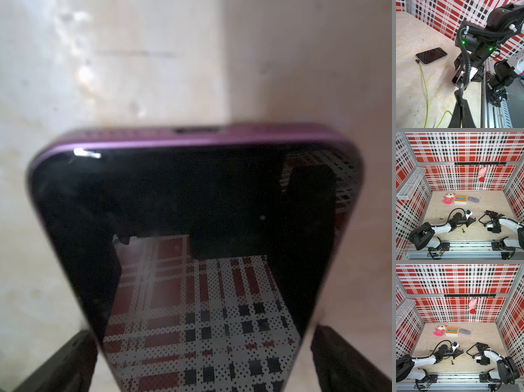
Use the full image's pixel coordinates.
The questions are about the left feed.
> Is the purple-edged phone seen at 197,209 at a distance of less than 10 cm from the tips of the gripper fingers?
Yes
